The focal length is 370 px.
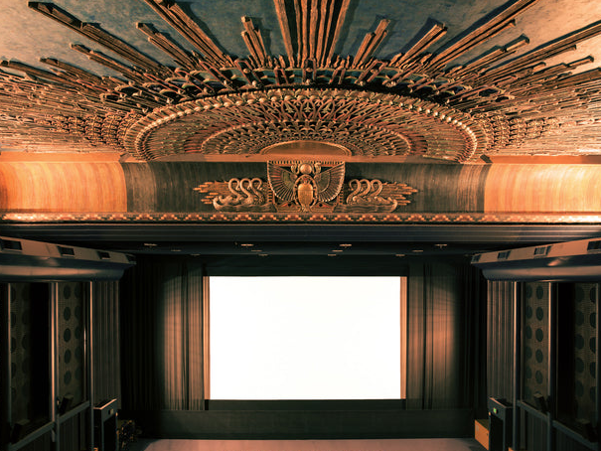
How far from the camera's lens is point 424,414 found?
10.9 metres

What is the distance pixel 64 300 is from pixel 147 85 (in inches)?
314

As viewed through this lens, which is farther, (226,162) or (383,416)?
(383,416)

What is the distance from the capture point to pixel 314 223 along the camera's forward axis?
18.7ft

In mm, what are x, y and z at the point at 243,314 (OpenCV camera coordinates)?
(-1706, 2687, 11289)

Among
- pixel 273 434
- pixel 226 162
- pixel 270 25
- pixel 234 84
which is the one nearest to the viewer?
pixel 270 25

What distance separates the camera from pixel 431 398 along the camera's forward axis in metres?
11.0

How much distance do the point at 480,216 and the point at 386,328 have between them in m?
6.53

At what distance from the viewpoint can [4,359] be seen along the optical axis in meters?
6.53

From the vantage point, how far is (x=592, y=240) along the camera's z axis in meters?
4.86

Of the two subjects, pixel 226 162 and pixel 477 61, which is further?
pixel 226 162

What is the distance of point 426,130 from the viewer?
2885 mm

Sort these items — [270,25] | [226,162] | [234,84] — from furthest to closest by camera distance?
[226,162]
[234,84]
[270,25]

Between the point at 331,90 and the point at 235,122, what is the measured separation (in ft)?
2.76

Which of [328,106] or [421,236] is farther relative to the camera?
[421,236]

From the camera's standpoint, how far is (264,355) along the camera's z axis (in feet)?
37.0

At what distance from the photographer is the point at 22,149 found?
4254 mm

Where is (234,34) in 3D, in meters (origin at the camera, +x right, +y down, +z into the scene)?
(-0.33, -0.96, 1.87)

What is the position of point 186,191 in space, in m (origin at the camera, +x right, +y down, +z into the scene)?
(-1.68, -0.50, 5.50)

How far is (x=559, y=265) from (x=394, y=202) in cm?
269

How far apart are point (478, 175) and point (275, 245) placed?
3839mm

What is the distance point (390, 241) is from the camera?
20.4 feet

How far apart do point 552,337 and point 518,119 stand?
6.39 meters
